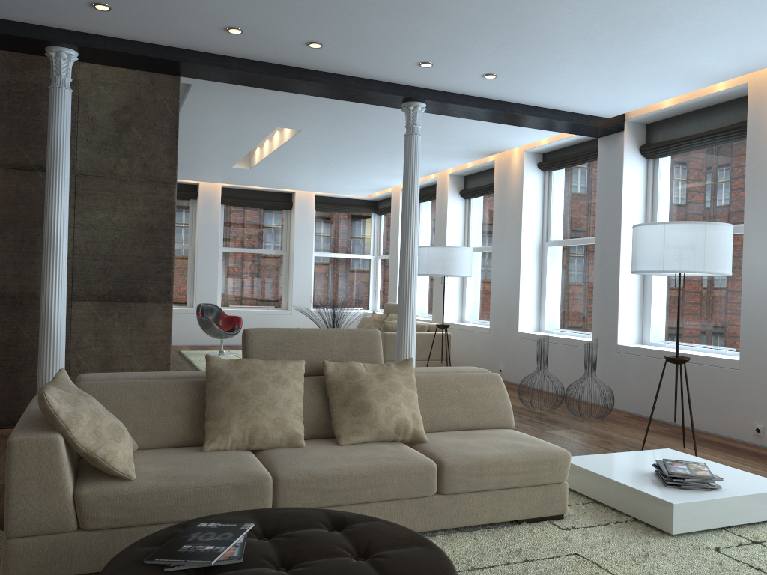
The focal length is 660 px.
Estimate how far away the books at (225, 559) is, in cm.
205.1
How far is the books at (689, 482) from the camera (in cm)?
360.5
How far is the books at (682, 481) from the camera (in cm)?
361.0
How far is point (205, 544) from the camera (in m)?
2.04
